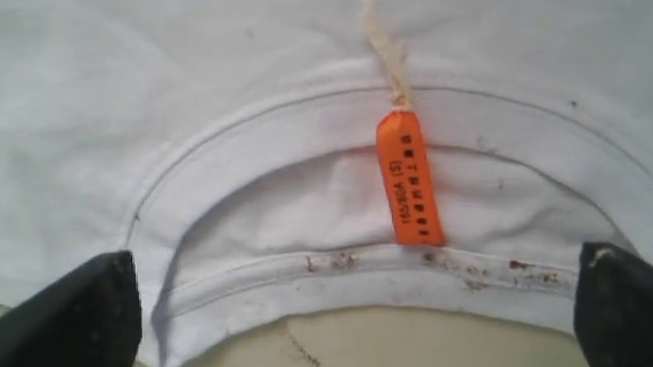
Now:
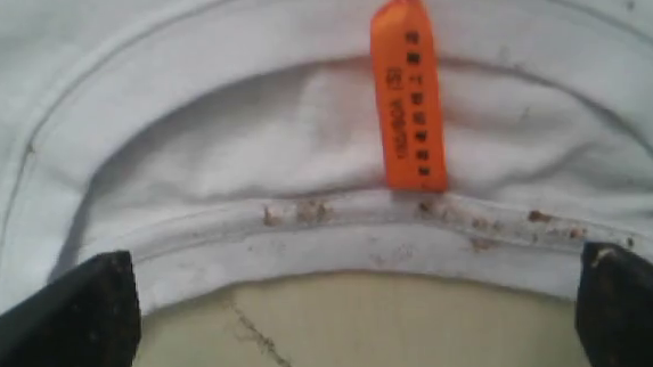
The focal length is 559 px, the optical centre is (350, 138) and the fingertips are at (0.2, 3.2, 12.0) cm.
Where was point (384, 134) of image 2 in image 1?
[392, 207]
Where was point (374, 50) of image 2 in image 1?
[379, 149]
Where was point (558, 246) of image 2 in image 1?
[536, 287]
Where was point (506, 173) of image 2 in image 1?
[489, 232]
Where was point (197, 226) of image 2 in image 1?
[258, 272]
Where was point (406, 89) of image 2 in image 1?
[405, 174]
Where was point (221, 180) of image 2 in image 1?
[275, 238]
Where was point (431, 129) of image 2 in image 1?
[426, 202]
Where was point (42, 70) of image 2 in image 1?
[145, 161]
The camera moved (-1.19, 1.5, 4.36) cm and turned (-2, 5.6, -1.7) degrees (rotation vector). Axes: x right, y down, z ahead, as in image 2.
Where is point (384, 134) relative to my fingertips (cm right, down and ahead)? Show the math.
In image 1: (392, 207)
Lens distortion: small
Corrected for the turn = (392, 207) rotated by (2, -5.6, 1.7) degrees = (335, 188)
Parallax in y = 188 - 134 = 54 px
Pixels from centre = 188 - 138 = 50 px
Depth = (focal length * move down - pixels from centre * move ahead) / parallax = (559 * 1.5 - 50 * 4.36) / 54 = (838.5 - 218) / 54 = 620.5 / 54 = 11.5 cm
Right of the camera = (x - centre x) * depth / focal length = (384 - 350) * 11.5 / 559 = 0.7 cm
Down from the camera = (y - centre y) * depth / focal length = (134 - 138) * 11.5 / 559 = -0.1 cm
Offset = (right, down, depth) - fingertips = (0.7, -0.1, 11.5) - (0.2, 3.2, 12.0) = (0.5, -3.3, -0.5) cm
Would closing now pinch that exact spot? no
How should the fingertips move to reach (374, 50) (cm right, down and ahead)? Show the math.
In image 1: (379, 149)
Lens distortion: small
Corrected for the turn = (379, 149) rotated by (2, -5.6, 1.7) degrees = (324, 130)
Parallax in y = 130 - 50 = 80 px
Pixels from centre = 130 - 138 = -8 px
Depth = (focal length * move down - pixels from centre * move ahead) / parallax = (559 * 1.5 - (-8) * 4.36) / 80 = (838.5 - (-34.88)) / 80 = 873.38 / 80 = 10.9 cm
Right of the camera = (x - centre x) * depth / focal length = (374 - 350) * 10.9 / 559 = 0.5 cm
Down from the camera = (y - centre y) * depth / focal length = (50 - 138) * 10.9 / 559 = -1.7 cm
Offset = (right, down, depth) - fingertips = (0.5, -1.7, 10.9) - (0.2, 3.2, 12.0) = (0.3, -4.9, -1.1) cm
Would closing now pinch that exact spot? no
